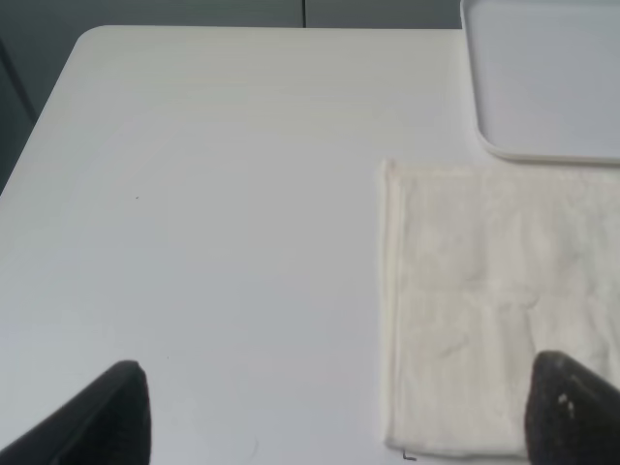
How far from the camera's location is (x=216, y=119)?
1.867 ft

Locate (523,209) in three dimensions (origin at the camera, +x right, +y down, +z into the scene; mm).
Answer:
(180, -16, 498)

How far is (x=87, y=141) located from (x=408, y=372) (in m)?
0.356

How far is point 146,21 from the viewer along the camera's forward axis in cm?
72.7

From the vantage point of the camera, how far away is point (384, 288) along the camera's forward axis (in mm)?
449

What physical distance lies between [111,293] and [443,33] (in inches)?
17.77

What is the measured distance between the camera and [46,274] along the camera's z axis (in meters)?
0.456

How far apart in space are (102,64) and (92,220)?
215 mm

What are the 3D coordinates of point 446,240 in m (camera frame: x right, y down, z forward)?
(0.111, 0.010, 0.478)

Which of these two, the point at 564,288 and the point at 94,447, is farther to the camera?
the point at 564,288

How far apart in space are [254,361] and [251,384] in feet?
0.054

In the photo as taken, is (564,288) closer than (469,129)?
Yes

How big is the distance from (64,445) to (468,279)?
0.406 metres

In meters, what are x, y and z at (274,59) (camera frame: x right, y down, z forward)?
(-0.037, -0.180, 0.629)

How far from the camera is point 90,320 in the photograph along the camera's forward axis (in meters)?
0.431

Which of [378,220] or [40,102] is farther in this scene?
[40,102]

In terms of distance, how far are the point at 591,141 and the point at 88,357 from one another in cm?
46.6

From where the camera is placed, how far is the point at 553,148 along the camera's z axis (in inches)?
21.36

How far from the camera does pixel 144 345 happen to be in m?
0.418

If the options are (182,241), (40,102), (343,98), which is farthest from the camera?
(40,102)

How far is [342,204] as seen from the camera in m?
0.502

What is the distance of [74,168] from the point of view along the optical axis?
1.729 ft

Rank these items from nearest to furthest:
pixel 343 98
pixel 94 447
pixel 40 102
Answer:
pixel 94 447 → pixel 343 98 → pixel 40 102
